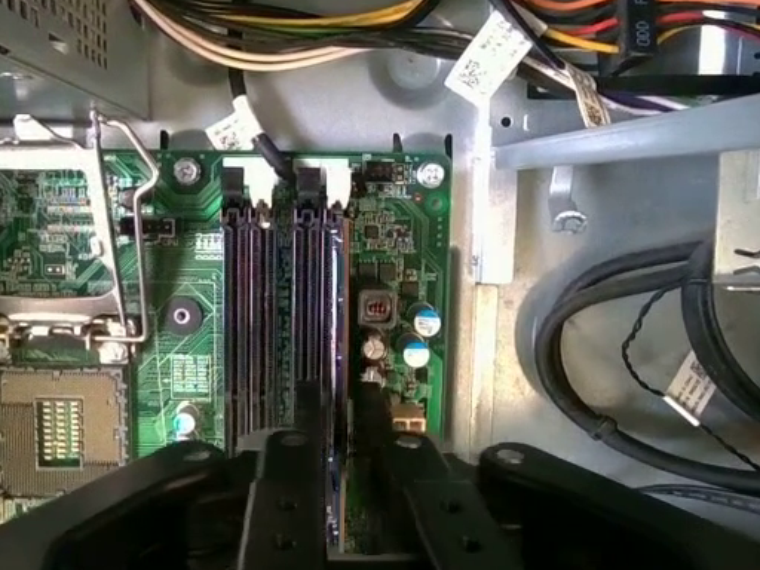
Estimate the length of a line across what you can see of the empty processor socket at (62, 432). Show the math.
True size ≈ 3.9 cm
Edges: (0, 432), (125, 432)
Size in pixels = 125 - 0 = 125 px
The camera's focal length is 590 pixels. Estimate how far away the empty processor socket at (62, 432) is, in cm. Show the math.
Depth = focal length × true size / size in pixels = 590 × 3.9 / 125 = 18.4 cm
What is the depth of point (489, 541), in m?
0.08
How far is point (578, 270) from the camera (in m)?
0.19
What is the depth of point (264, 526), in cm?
8.2
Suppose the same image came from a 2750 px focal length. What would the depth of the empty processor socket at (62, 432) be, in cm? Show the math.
Depth = focal length × true size / size in pixels = 2750 × 3.9 / 125 = 85.8 cm
